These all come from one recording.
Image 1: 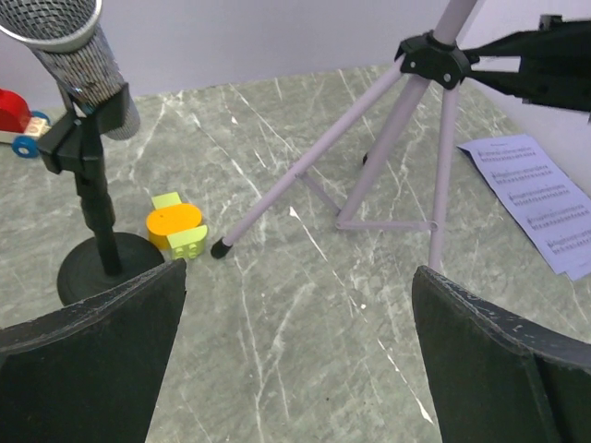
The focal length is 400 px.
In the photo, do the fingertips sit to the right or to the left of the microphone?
Right.
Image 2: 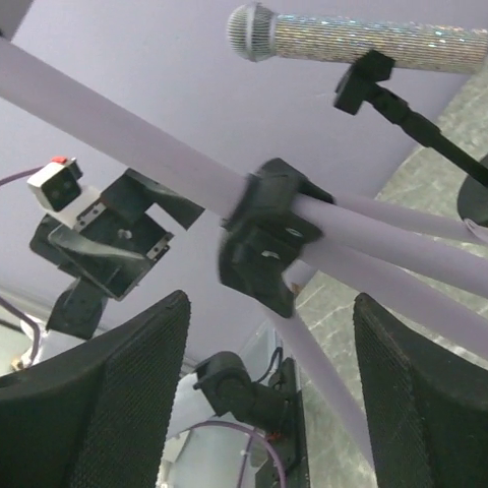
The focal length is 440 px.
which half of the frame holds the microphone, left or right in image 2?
Right.
